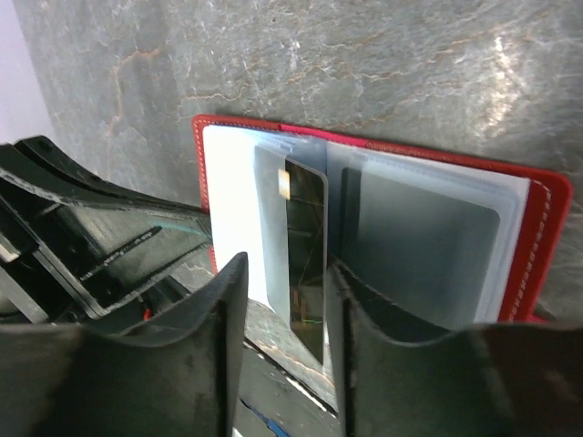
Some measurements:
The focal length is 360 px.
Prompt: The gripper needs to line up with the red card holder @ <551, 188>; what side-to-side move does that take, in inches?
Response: Right by 2.7 inches.

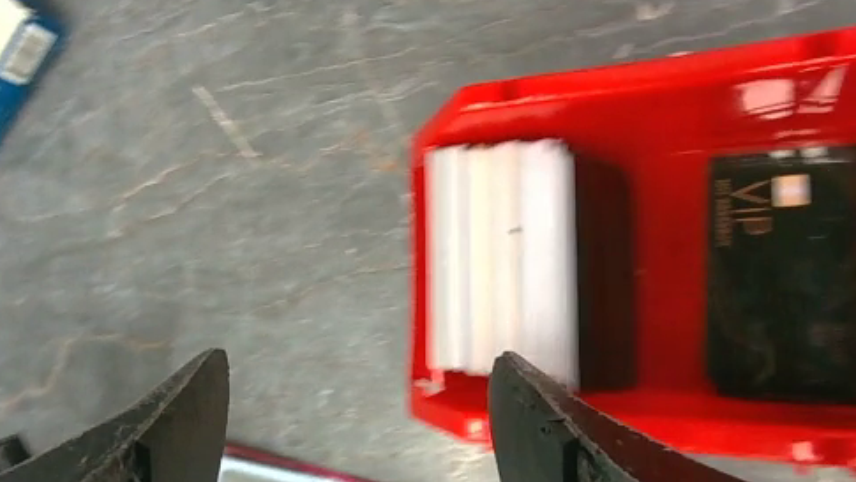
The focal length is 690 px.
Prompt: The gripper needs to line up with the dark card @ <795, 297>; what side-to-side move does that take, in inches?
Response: Right by 6.1 inches.

